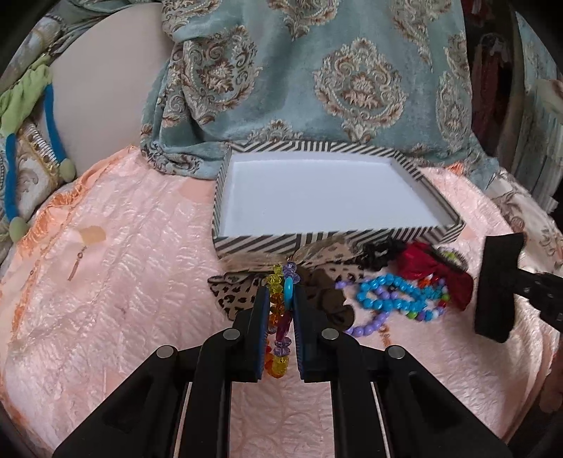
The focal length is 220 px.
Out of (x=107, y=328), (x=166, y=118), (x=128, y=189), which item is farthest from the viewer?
(x=166, y=118)

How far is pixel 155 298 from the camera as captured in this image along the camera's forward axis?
0.546ft

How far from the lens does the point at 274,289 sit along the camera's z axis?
119mm

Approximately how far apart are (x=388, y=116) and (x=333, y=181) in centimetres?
24.0

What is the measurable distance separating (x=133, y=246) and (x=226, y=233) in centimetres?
10.9

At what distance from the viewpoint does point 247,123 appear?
388 mm

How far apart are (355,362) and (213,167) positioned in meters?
0.365

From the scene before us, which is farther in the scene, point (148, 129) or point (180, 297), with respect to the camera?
point (148, 129)

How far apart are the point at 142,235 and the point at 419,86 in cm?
58.9

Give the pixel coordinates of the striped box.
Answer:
(258,243)

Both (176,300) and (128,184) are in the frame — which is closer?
(176,300)

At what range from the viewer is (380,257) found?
0.674ft

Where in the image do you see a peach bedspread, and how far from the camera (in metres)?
[123,282], 0.161 metres

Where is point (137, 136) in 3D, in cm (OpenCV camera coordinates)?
(-37.6, -25.8, 42.5)

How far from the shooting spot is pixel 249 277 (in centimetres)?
17.6

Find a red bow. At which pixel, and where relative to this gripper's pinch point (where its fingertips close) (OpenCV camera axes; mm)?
(436, 271), offset (169, 4, 59)

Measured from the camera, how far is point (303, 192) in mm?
308

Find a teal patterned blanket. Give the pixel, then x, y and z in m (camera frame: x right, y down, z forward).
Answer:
(317,88), at (0.071, -0.299, 0.360)

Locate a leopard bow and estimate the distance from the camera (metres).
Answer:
(232, 292), 0.172 metres

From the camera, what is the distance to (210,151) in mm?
376

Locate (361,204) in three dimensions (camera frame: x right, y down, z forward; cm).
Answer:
(11.5, -4.6, 29.5)

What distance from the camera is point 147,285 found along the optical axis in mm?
172
